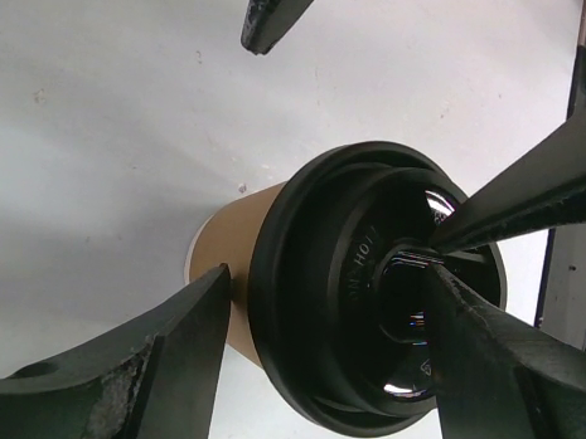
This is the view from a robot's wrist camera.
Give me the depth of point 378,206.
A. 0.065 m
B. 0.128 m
B
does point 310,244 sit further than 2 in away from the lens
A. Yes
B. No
A
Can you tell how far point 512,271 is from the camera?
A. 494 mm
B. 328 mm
B
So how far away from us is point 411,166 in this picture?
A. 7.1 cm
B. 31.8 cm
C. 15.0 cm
C
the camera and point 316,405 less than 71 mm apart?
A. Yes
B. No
B
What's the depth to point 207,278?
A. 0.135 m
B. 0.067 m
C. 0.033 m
A
